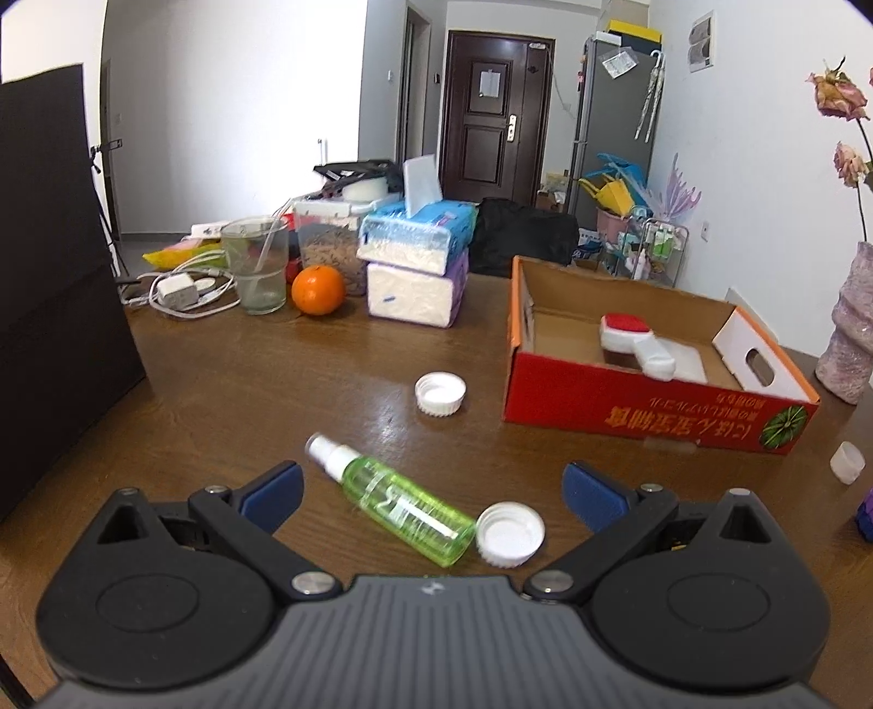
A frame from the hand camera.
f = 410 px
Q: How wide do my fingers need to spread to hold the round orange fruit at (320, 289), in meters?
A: Approximately 0.063 meters.
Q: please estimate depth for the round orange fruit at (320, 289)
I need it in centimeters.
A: Somewhere near 44.8 centimeters.
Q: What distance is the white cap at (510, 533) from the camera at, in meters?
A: The depth is 0.231 meters.
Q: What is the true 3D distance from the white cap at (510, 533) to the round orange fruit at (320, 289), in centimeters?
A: Looks like 33.7 centimeters.
